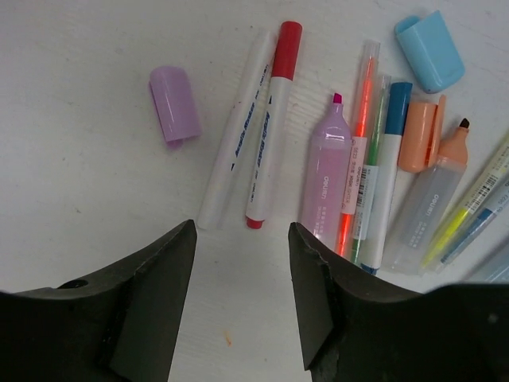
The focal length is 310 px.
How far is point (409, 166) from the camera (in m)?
0.182
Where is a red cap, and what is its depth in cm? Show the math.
Position in the image: (287, 49)
Edge pixels: (276, 47), (297, 52)
Apparent size = √((297 − 276)² + (52 − 47)²) = 22 px
Physical size ≈ 1.2 cm
Depth = focal length × physical size ÷ apparent size = 310 × 1.2 ÷ 22 = 16.9 cm
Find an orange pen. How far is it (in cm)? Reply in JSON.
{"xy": [371, 48], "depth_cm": 18.1}
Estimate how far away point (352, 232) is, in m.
0.203
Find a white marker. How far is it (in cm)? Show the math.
Position in the image: (260, 56)
Edge pixels: (206, 229), (268, 31)
Apparent size = √((268 − 206)² + (229 − 31)²) = 207 px
Physical size ≈ 12.4 cm
Depth = focal length × physical size ÷ apparent size = 310 × 12.4 ÷ 207 = 18.6 cm
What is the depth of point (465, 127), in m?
0.186
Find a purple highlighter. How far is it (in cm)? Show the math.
Position in the image: (331, 138)
Edge pixels: (308, 167), (346, 173)
Apparent size = √((346 − 308)² + (173 − 167)²) = 38 px
Physical size ≈ 2.4 cm
Depth = focal length × physical size ÷ apparent size = 310 × 2.4 ÷ 38 = 19.6 cm
